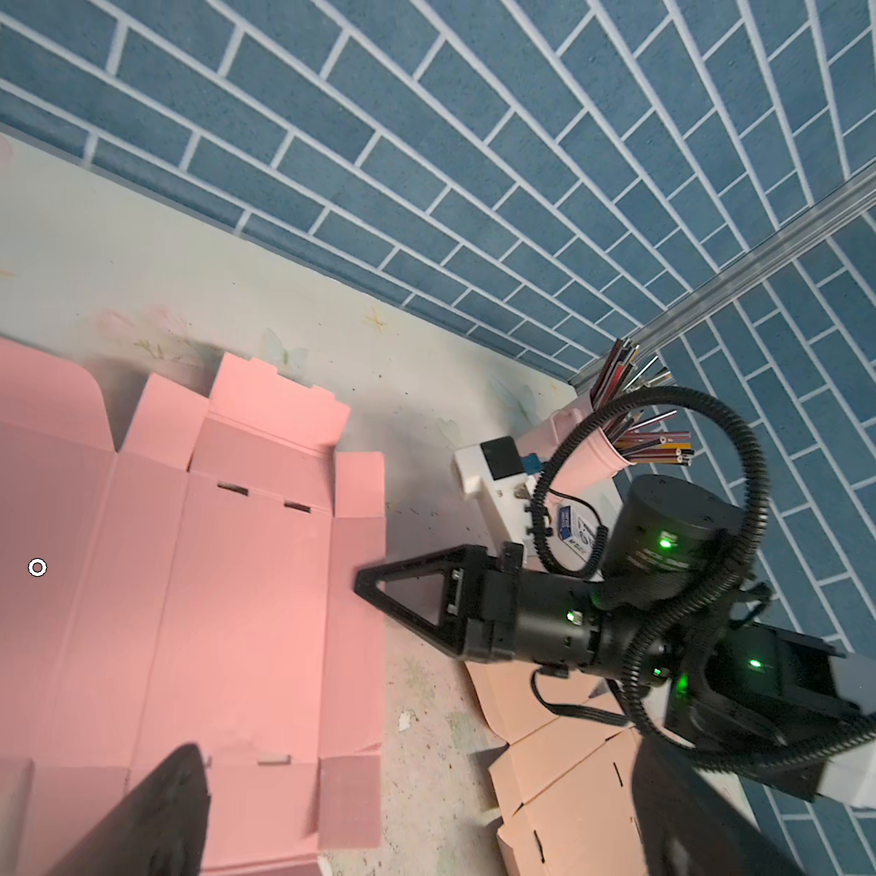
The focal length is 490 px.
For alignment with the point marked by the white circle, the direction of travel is left.
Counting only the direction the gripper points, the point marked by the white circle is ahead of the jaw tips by 0.138m.
